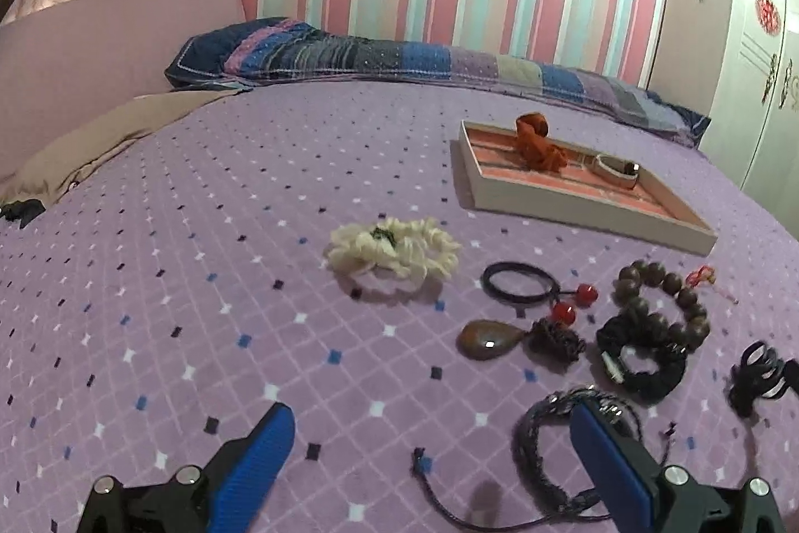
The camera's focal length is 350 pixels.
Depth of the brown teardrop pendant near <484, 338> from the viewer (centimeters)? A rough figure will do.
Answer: 19 cm
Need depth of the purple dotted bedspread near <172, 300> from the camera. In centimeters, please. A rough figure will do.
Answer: 18 cm
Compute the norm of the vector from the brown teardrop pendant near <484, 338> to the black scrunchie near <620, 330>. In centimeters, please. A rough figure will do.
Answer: 9 cm
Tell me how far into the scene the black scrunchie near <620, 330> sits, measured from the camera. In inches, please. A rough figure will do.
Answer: 8 in
